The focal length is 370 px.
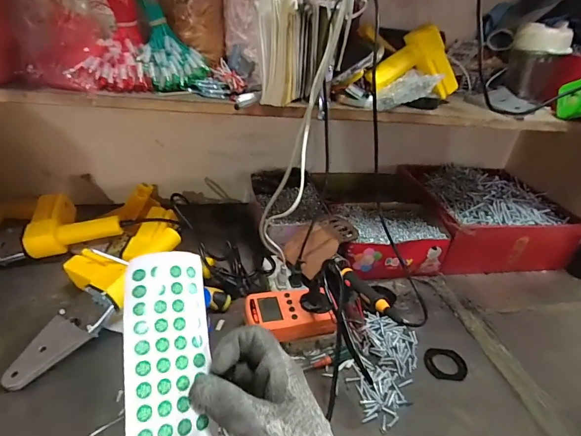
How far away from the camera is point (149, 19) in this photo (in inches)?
18.08

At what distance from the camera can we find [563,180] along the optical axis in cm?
72.3

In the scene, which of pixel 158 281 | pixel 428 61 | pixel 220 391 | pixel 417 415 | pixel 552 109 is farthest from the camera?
pixel 552 109

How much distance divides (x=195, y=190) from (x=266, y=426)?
63.2cm

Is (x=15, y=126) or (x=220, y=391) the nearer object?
(x=220, y=391)

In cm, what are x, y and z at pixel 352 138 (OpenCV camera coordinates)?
(14.1, -18.1, 82.7)

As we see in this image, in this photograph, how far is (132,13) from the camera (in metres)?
0.443

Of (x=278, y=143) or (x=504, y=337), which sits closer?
(x=504, y=337)

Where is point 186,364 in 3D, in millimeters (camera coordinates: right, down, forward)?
(-72, 101, 254)

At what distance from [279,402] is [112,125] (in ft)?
2.047

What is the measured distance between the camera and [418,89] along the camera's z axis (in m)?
0.503

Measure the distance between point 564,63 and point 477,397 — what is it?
1.851 feet

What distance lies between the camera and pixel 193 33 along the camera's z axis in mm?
511

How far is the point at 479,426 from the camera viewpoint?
1.486 feet

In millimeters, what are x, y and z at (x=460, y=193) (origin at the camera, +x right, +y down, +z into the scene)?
(355, -52, 764)

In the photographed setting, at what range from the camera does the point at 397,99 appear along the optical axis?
0.510 meters

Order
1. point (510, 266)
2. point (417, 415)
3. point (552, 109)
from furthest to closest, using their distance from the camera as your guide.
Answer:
point (510, 266) → point (552, 109) → point (417, 415)

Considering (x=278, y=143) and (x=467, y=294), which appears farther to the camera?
(x=278, y=143)

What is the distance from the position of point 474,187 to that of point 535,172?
15.7 centimetres

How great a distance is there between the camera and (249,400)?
0.246 metres

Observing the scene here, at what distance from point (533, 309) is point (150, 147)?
2.507ft

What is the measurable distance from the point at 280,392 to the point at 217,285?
349mm

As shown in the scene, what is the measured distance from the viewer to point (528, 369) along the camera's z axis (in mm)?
533
